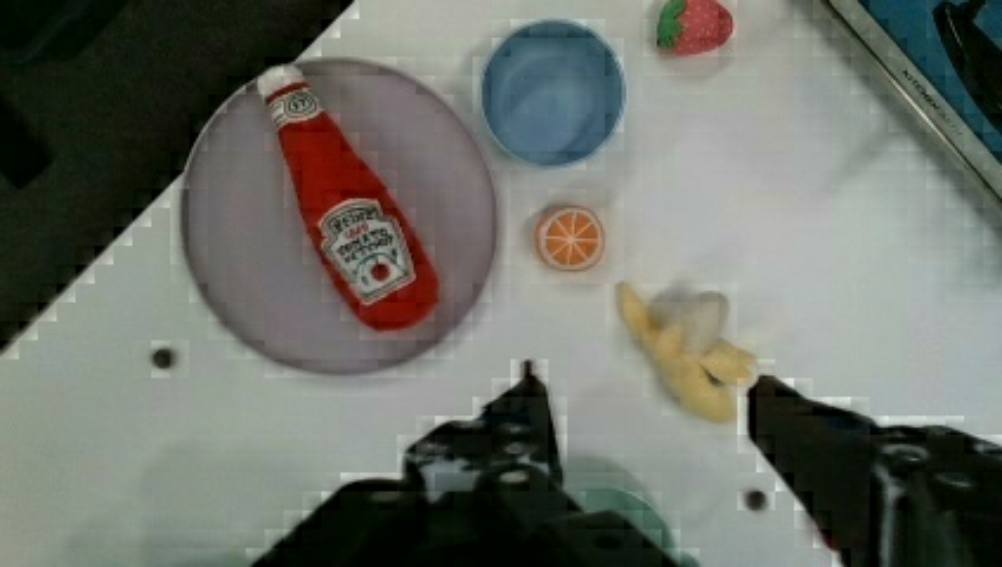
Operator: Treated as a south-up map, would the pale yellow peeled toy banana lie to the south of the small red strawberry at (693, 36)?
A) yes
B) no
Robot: B
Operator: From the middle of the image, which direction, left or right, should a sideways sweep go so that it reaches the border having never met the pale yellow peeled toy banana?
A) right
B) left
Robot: B
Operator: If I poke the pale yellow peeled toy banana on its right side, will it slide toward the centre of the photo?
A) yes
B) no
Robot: A
